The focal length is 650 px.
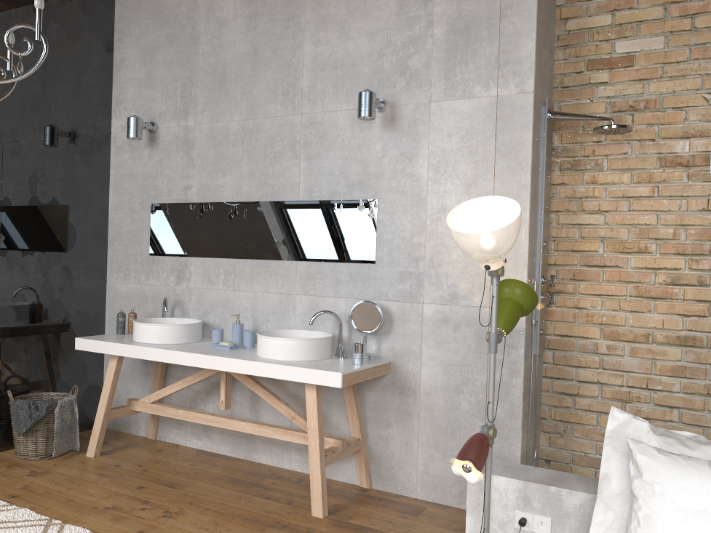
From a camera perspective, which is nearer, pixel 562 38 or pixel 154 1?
pixel 562 38

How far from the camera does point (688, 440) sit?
2178mm

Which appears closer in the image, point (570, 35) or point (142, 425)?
point (570, 35)

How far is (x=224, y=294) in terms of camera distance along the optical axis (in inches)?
170

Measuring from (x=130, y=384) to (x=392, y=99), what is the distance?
2.81 metres

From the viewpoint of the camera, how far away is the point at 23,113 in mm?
4269

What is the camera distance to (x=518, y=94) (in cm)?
274

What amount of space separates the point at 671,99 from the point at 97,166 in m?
3.90

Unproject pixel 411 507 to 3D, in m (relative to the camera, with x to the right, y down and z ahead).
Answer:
(0.30, 1.31, 3.49)

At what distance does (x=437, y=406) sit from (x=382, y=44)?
2100 millimetres

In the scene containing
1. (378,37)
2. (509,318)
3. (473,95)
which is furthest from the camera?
(378,37)

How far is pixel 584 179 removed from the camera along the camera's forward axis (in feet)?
8.53

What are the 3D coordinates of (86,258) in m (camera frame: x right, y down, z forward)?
(-1.97, -0.06, 4.73)

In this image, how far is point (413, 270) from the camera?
366 centimetres

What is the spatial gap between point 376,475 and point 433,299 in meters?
1.10

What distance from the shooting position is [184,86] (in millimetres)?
4521

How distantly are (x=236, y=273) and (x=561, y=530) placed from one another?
2.61 m

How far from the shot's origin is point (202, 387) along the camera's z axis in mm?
4417

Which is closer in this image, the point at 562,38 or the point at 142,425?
the point at 562,38

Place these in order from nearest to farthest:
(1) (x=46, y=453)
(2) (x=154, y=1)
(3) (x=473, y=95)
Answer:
(3) (x=473, y=95) → (1) (x=46, y=453) → (2) (x=154, y=1)

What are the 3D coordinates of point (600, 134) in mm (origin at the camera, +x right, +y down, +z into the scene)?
(979, -529, 2572)

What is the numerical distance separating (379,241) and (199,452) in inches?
75.8

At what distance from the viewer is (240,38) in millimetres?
4280
